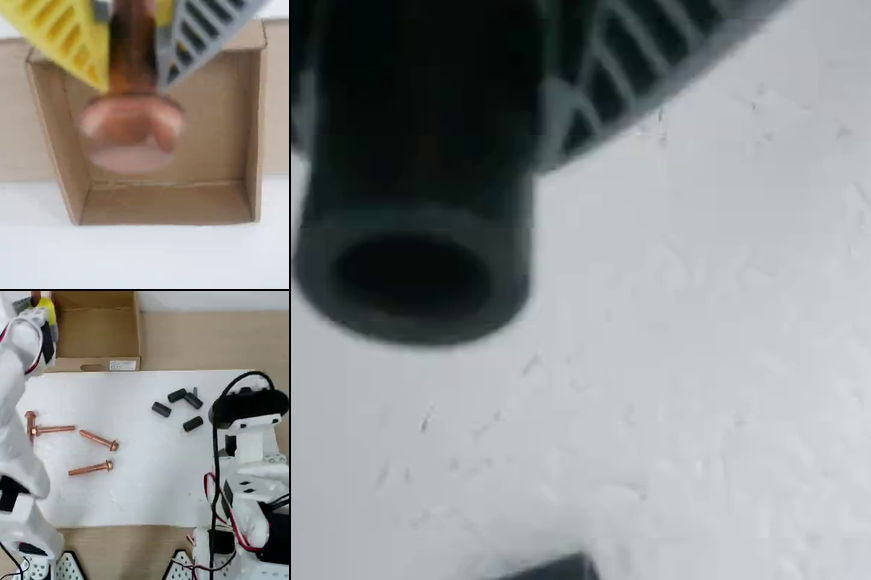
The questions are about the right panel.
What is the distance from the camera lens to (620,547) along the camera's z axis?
0.911 ft

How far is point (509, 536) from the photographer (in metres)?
0.28

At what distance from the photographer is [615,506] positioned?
0.28m

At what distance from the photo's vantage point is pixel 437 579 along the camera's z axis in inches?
10.89

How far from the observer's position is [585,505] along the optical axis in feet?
0.93

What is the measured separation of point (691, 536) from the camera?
27.8cm
